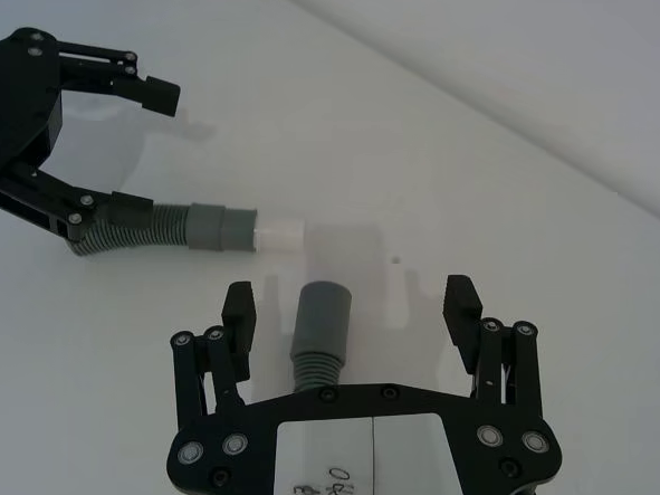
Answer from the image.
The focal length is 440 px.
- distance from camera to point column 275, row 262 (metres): 0.247
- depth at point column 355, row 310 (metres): 0.233
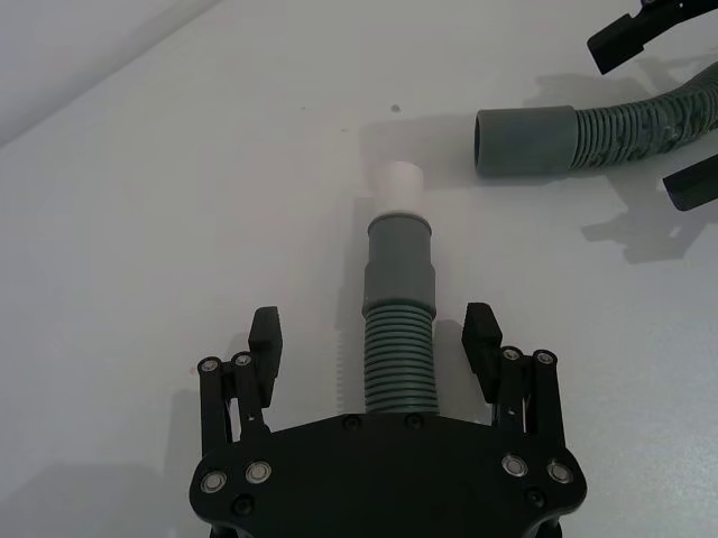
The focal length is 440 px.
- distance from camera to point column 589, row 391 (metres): 0.132
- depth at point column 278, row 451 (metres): 0.088
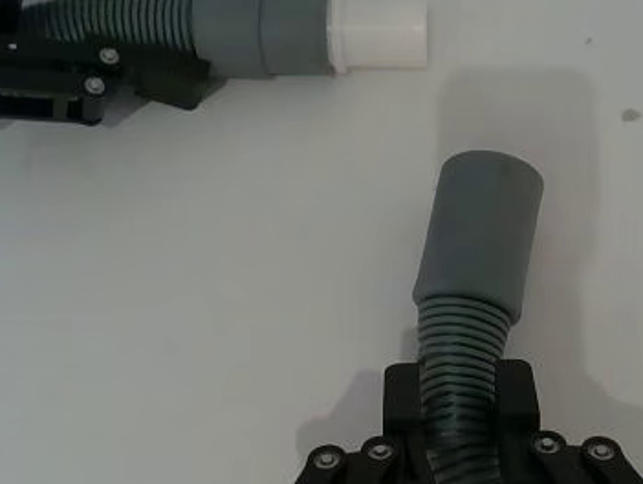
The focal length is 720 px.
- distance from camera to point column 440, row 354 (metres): 0.165
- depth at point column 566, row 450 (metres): 0.143
